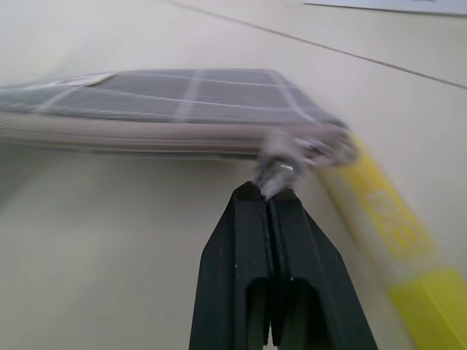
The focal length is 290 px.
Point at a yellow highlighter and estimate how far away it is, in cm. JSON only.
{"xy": [379, 212], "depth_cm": 11.6}
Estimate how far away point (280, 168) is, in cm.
8.2
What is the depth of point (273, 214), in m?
0.071
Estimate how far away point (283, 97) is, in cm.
12.9
